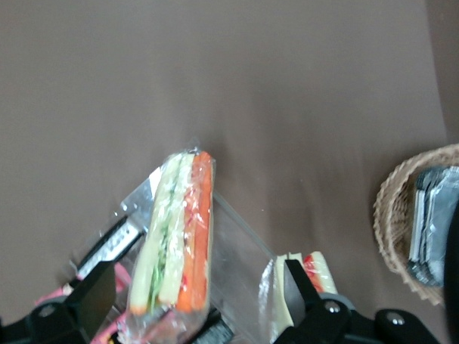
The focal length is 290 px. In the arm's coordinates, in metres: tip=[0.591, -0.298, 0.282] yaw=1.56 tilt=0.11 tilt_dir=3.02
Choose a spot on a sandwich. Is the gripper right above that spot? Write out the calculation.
Sandwich: pixel (174, 238)
Where the gripper would land: (207, 227)
Error right in the picture ≈ -0.025 m
Error up in the picture ≈ -0.004 m
Picture right, in the arm's axes = (cos(yaw), sin(yaw)) = (cos(1.56), sin(1.56)) = (0.011, 1.000)
Picture up, in the arm's axes = (-sin(yaw), cos(yaw)) = (-1.000, 0.011)
Move = error right × picture right + error up × picture up = -0.025 × (0.011, 1.000) + (-0.004) × (-1.000, 0.011) = (0.004, -0.025) m
Target = tip + move = (0.591, -0.298) + (0.004, -0.025) = (0.595, -0.323) m
Distance to move = √(0.004² + (-0.025)²) = 0.025 m
Lined up (within 0.02 m)? 0.025 ≥ 0.02, so no
